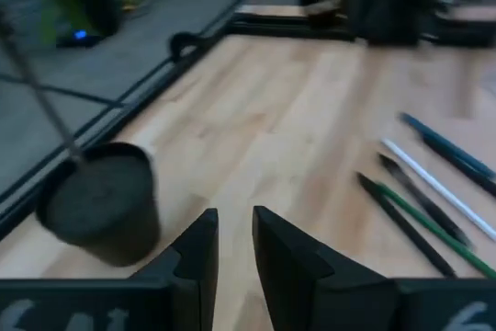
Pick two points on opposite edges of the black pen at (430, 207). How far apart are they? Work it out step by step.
True span: about 13.6 cm
Opposite edges: (379, 154), (468, 246)
Span in pixels = sqrt((468 - 379)^2 + (246 - 154)^2) = 128 px
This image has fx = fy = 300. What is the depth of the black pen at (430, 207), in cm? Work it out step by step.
Distance = focal length * true span / span in pixels = 300 * 13.6 / 128 = 31.9 cm
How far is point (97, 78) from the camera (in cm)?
272.5
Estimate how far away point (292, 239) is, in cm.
7.7
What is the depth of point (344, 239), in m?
0.314
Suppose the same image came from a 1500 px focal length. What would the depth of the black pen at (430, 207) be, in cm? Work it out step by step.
Distance = focal length * true span / span in pixels = 1500 * 13.6 / 128 = 159.4 cm
